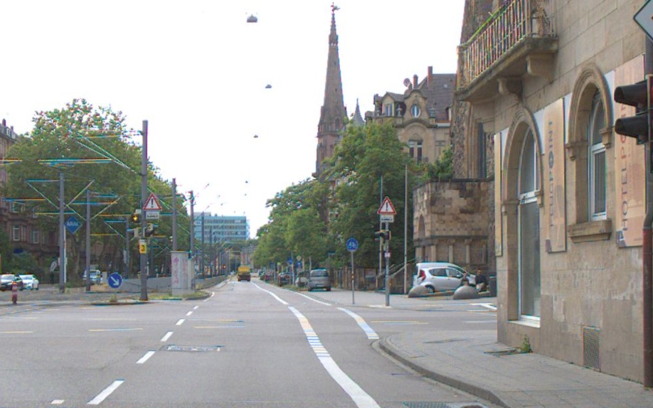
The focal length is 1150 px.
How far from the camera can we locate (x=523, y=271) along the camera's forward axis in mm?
21272

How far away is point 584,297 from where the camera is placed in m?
16.6

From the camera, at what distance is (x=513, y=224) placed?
69.8 feet

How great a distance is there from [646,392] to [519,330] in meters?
7.06

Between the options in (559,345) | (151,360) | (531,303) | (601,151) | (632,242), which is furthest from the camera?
(531,303)

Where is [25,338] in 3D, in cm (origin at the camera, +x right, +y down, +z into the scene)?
(-635, 271, 2390)

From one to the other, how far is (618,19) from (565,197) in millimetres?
3288

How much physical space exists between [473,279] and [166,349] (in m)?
44.1

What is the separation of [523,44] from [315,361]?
6.28 meters

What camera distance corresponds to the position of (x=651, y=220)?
45.0ft

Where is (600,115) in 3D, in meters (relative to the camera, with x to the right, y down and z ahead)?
(3.95, -1.22, 16.91)

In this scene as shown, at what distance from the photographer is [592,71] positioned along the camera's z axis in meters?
16.3

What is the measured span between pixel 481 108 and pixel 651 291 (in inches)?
378

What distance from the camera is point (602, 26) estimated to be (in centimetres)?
1589

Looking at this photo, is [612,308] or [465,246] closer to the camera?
[612,308]

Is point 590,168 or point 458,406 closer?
point 458,406

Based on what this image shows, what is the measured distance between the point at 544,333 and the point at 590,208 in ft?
8.90

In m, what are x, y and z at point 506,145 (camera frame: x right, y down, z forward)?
(3.28, -1.01, 21.30)

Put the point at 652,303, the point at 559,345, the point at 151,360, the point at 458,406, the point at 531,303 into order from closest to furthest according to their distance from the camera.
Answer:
the point at 458,406 → the point at 652,303 → the point at 559,345 → the point at 151,360 → the point at 531,303

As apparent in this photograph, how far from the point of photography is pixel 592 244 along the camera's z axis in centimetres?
1628

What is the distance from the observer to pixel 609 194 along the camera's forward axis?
1547 cm

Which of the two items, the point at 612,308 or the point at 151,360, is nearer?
the point at 612,308

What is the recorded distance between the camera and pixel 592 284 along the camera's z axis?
53.3 feet
